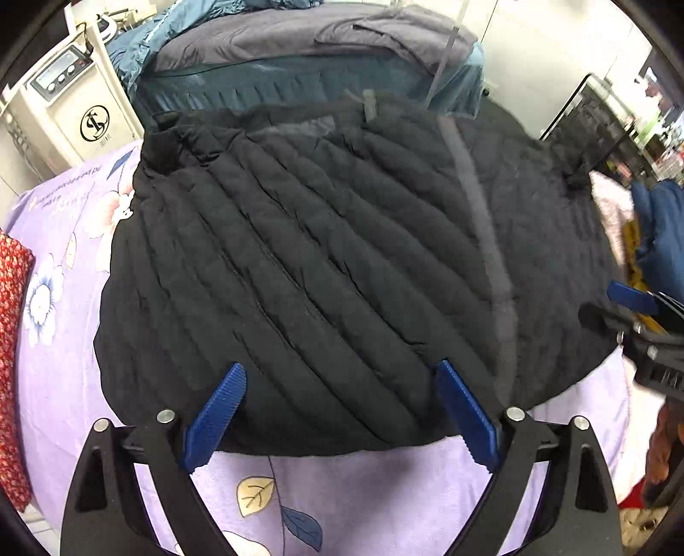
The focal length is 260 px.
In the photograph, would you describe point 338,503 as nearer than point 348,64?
Yes

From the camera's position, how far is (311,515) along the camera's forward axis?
0.13m

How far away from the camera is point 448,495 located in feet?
0.45

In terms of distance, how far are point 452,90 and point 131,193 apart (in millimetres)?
729

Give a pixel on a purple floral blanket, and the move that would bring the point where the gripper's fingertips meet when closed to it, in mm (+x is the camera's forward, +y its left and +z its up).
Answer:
(351,492), offset (8, -7, -101)

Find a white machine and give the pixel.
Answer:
[73,107]

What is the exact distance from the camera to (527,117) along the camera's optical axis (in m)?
0.85

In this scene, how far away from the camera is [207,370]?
0.14 meters

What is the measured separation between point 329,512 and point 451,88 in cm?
81.4

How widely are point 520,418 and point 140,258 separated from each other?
0.26 m

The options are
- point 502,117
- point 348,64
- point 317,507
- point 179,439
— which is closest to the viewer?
point 179,439

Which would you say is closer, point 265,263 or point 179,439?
point 179,439

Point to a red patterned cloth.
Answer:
(13, 351)

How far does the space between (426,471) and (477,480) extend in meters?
0.05

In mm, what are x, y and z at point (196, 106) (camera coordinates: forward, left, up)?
(724, 564, 715)

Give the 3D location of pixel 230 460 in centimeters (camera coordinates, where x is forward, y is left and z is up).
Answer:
(14.6, 7.8, -12.1)

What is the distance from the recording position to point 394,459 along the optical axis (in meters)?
0.15

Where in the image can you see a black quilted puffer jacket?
(325,265)

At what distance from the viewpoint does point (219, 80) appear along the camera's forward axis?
59.8 centimetres

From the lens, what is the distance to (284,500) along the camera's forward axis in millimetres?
136

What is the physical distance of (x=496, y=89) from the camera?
2.701 feet
